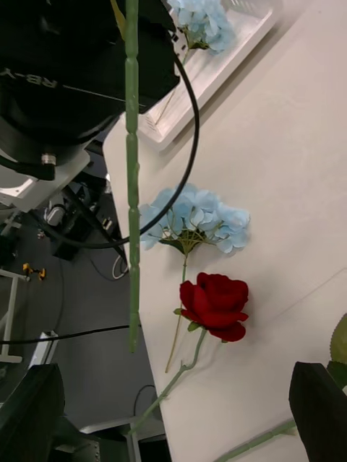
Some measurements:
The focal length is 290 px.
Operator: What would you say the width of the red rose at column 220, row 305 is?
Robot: About 2.7 in
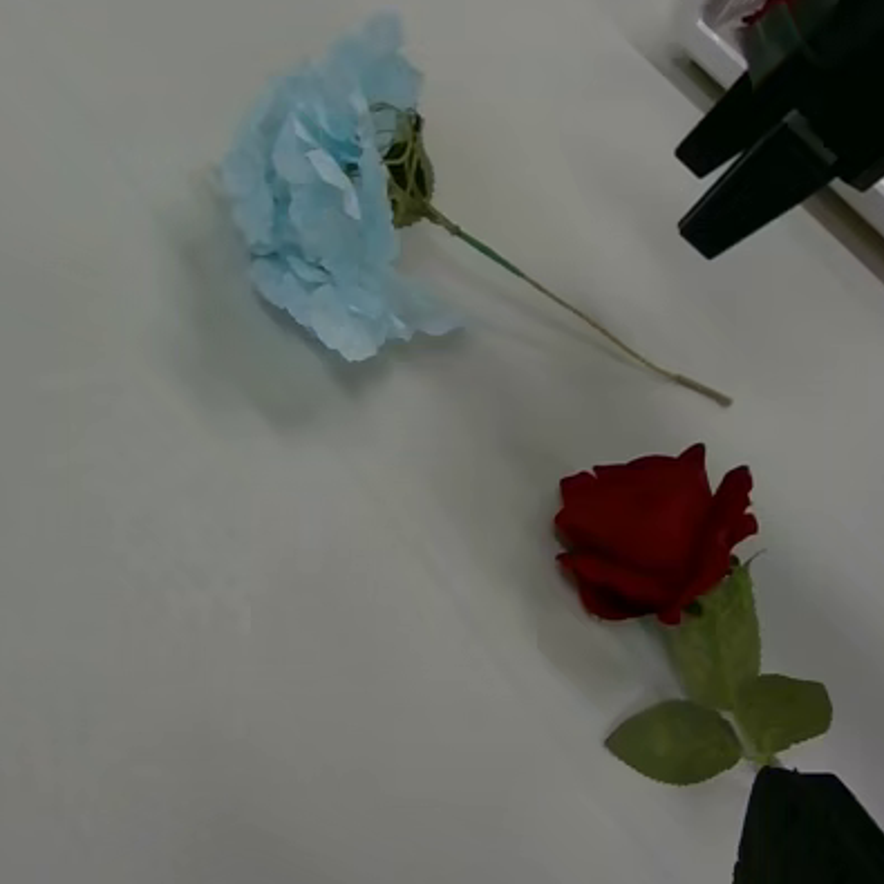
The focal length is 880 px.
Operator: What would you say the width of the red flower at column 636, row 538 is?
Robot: About 3.3 in
